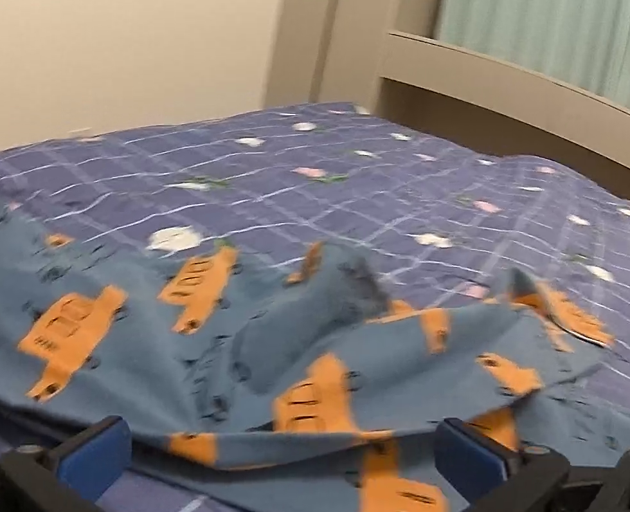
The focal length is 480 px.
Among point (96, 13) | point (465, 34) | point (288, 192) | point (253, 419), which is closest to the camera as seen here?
point (253, 419)

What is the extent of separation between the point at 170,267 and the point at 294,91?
1.841m

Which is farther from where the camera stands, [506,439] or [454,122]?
[454,122]

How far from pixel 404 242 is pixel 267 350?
0.302 metres

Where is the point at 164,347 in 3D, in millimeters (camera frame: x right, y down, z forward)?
(-79, 47, 239)

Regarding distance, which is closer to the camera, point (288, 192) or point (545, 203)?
point (288, 192)

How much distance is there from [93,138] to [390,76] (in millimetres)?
1434

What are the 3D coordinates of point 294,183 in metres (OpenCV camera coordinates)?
(-0.026, -0.094, 0.612)

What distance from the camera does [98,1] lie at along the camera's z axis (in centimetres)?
124.6

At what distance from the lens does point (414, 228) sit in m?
0.564

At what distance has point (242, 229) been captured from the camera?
44.5 cm

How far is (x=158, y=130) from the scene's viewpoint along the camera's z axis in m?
0.732

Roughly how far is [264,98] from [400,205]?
1655mm

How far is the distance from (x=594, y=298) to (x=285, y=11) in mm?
1900

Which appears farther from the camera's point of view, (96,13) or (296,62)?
(296,62)

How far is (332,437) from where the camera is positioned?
0.632ft

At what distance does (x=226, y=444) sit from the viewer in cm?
18.1

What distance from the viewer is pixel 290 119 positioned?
1.048 metres

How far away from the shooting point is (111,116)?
4.850ft

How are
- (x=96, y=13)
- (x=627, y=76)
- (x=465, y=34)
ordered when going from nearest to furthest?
(x=96, y=13) → (x=627, y=76) → (x=465, y=34)

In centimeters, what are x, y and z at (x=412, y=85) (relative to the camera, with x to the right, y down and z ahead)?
(41.9, -73.3, 191.7)

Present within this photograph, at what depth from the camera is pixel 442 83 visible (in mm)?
1710

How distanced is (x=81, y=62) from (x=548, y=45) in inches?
74.16
